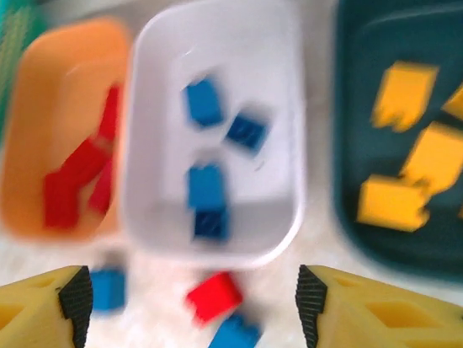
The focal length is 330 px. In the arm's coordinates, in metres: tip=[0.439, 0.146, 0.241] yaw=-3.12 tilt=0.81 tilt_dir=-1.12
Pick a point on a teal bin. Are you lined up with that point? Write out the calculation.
Teal bin: at (400, 10)
Where the gripper would land if it went straight down: (294, 257)
Offset right in the picture ≈ 0.113 m
Offset up in the picture ≈ 0.217 m
Picture right, in the arm's axes = (cos(yaw), sin(yaw)) = (cos(-3.12), sin(-3.12)) = (-1.000, -0.022)
Picture up, in the arm's axes = (-sin(yaw), cos(yaw)) = (0.022, -1.000)
Move = offset right × picture right + offset up × picture up = 0.113 × (-1.000, -0.022) + 0.217 × (0.022, -1.000) = (-0.108, -0.219) m
Goal = tip + move = (0.439, 0.146) + (-0.108, -0.219) = (0.331, -0.073) m
Length of the move = √((-0.108)² + (-0.219)²) = 0.244 m
Lined up (within 0.02 m)? 0.244 ≥ 0.02, so no
